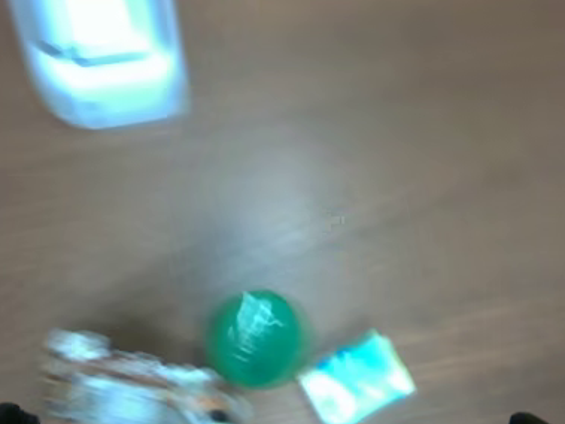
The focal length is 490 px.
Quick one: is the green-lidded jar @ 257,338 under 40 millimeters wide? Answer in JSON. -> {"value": false}
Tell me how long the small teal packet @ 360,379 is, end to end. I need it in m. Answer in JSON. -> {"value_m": 0.078}
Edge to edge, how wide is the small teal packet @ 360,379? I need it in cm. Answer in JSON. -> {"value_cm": 5.6}
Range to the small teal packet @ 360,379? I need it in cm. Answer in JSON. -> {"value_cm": 38.0}
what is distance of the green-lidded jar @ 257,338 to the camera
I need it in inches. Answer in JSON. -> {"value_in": 12.6}
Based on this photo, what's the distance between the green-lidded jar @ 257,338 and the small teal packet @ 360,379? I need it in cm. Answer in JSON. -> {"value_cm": 10.9}
